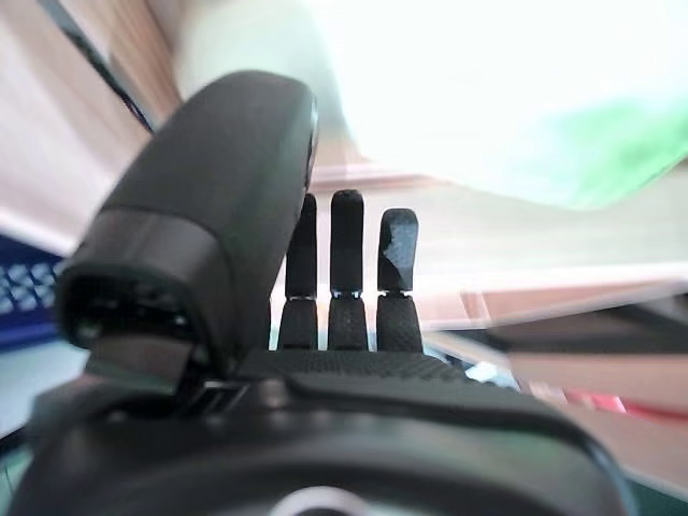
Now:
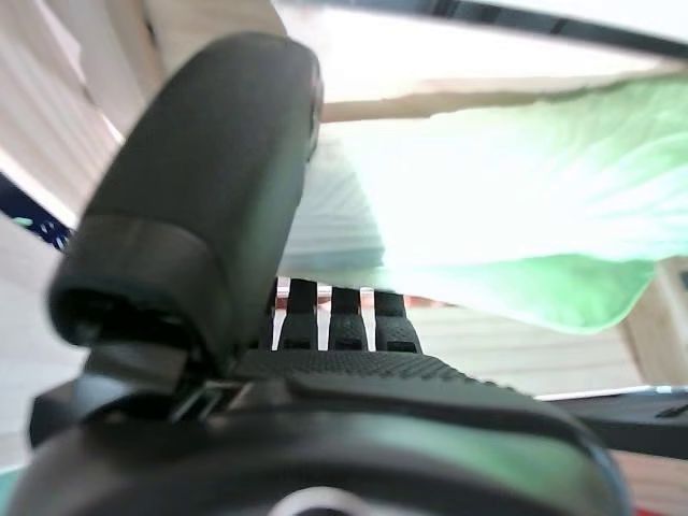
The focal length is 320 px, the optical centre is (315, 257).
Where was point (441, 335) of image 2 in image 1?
[493, 208]
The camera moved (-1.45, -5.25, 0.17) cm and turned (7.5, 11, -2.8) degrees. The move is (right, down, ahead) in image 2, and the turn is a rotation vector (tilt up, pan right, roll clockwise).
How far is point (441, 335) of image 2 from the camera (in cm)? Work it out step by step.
In image 1: (493, 208)
Lens distortion: small
Corrected for the turn = (493, 208) rotated by (-7.5, -11, 2.8) degrees = (419, 259)
Parallax in y = 259 - 335 = -76 px
Pixels from centre = 259 - 257 = 2 px
Depth = (focal length * move down - pixels from centre * move ahead) / parallax = (320 * (-5.25) - 2 * 0.17) / (-76) = (-1680 - 0.34) / (-76) = -1680.34 / (-76) = 22.1 cm
